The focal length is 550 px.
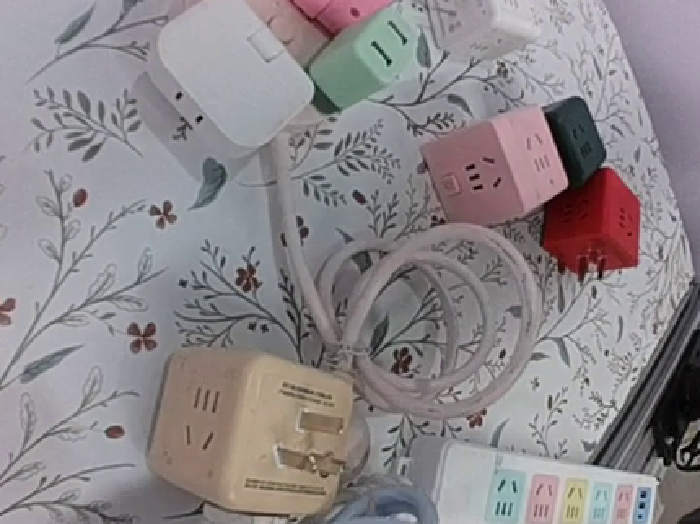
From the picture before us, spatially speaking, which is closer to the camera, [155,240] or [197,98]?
[197,98]

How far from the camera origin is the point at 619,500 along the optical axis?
1.270 ft

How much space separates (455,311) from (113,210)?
20.7 centimetres

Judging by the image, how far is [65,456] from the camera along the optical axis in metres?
0.196

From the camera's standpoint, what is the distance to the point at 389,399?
11.03 inches

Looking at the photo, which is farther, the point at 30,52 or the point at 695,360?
the point at 695,360

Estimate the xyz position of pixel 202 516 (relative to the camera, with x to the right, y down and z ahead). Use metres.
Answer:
(-0.067, 0.114, 0.227)

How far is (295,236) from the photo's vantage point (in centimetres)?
27.2

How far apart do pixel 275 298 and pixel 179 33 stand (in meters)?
0.130

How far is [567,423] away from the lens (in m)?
0.403

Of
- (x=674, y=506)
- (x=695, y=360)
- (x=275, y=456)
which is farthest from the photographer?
(x=695, y=360)

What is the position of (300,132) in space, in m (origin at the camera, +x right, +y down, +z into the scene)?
(-0.026, -0.068, 0.287)

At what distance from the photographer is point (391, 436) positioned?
0.977ft

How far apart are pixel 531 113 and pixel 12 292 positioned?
0.294 meters

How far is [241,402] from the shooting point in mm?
181

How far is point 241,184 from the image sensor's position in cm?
26.4

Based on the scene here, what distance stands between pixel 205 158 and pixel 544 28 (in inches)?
14.75

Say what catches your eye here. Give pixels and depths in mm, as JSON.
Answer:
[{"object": "beige socket", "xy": [251, 427], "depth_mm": 180}, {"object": "counter", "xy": [2, 213], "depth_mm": 194}]
